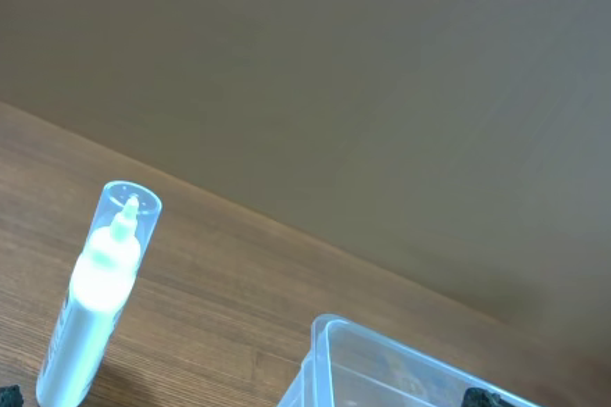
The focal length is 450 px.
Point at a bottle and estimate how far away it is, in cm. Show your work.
Position in the image: (129, 206)
Edges: (68, 290), (122, 310)
Span in the image = sqrt((122 - 68)^2 + (310 - 290)^2) = 58 px
Real span ≈ 2.7 cm
Depth = focal length * real span / span in the image = 450 * 2.7 / 58 = 20.9 cm
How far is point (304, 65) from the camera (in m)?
0.521
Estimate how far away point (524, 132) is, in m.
0.547
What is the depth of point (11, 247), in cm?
35.7
